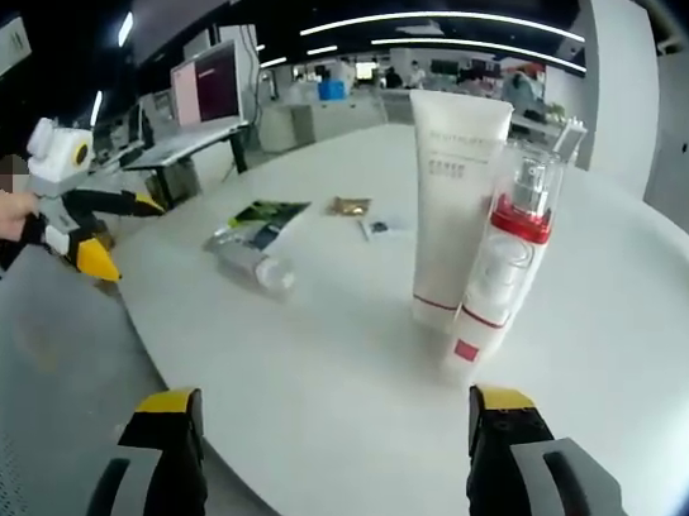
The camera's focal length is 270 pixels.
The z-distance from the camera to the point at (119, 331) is 23 centimeters.
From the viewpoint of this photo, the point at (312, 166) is 63 centimeters away.
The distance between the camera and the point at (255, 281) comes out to 30 centimeters.
